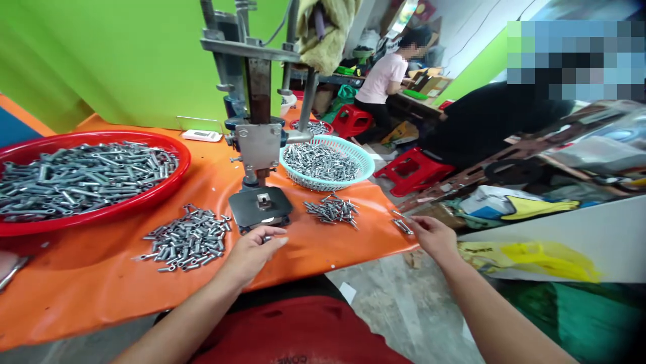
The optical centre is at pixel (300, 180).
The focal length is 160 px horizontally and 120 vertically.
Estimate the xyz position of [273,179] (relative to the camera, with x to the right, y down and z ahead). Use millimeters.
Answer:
(-84, -5, 492)

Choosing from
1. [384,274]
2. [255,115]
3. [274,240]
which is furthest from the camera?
[384,274]

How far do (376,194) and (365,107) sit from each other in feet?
5.923

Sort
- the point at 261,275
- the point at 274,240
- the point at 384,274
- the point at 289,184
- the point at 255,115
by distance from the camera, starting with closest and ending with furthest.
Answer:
1. the point at 255,115
2. the point at 274,240
3. the point at 261,275
4. the point at 289,184
5. the point at 384,274

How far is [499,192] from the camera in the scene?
0.990 m

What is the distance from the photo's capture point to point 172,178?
32.3cm

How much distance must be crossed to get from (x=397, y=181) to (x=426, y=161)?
28.9 centimetres

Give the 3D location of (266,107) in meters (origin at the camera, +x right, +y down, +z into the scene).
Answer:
(-0.035, -0.100, 0.162)

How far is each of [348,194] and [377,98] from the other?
1.709 metres

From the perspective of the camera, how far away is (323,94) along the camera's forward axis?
7.666 ft

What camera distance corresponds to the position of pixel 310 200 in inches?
17.39

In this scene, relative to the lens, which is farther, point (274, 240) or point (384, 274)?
point (384, 274)

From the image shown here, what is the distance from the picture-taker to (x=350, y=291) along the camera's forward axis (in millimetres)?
838

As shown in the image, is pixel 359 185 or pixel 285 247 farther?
pixel 359 185

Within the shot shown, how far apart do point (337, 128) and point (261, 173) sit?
1.970 metres

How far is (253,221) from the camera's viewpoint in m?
0.345

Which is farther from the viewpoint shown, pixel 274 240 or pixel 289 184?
pixel 289 184

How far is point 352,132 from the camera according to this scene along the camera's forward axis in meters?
1.797

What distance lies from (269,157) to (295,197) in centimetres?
24.5

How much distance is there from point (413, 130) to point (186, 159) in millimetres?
2145

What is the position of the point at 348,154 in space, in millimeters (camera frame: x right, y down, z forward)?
(175, -125, 566)

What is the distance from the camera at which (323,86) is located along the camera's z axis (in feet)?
7.884

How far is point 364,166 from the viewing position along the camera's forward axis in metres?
0.522
